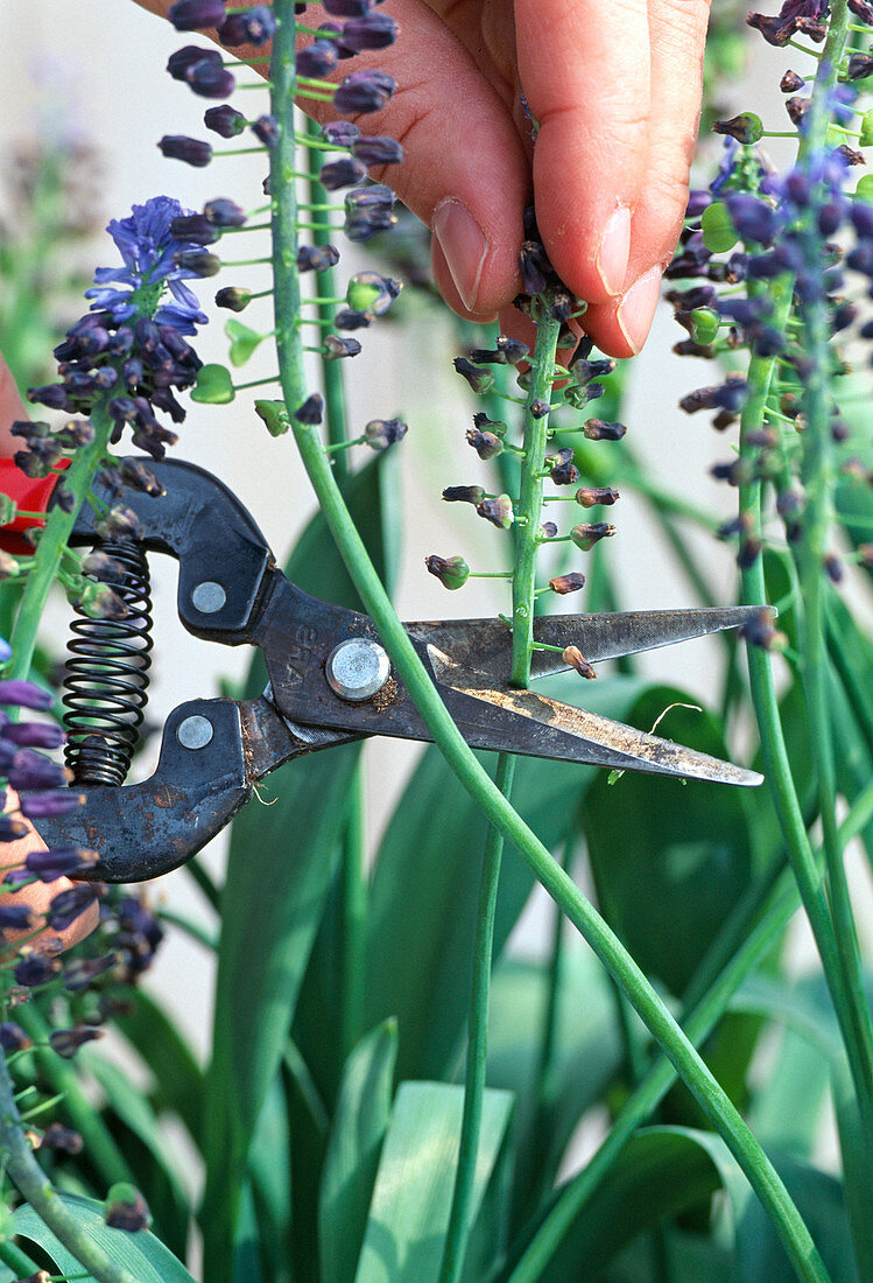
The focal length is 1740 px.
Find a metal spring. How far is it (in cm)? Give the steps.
Position in the image: (110, 677)
Opposite edges: (91, 782), (132, 540)
Apparent size = sqrt((132 - 91)^2 + (782 - 540)^2) = 245 px
Physical size: about 3.4 cm
Depth = focal length * physical size / apparent size = 1740 * 3.4 / 245 = 24.1 cm
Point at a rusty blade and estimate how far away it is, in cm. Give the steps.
Position in the image: (579, 633)
Opposite edges: (413, 637), (772, 614)
Apparent size = sqrt((772 - 413)^2 + (637 - 614)^2) = 360 px
Physical size: about 5.0 cm
Depth = focal length * physical size / apparent size = 1740 * 5.0 / 360 = 24.2 cm
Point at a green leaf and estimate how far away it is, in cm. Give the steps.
Position in the image: (266, 963)
Opposite edges: (212, 1280), (311, 756)
Apparent size = sqrt((311 - 212)^2 + (1280 - 756)^2) = 533 px
Physical size: about 9.2 cm
Depth = focal length * physical size / apparent size = 1740 * 9.2 / 533 = 30.0 cm
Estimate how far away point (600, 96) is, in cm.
23.0
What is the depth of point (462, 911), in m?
0.319
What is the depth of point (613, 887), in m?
0.339
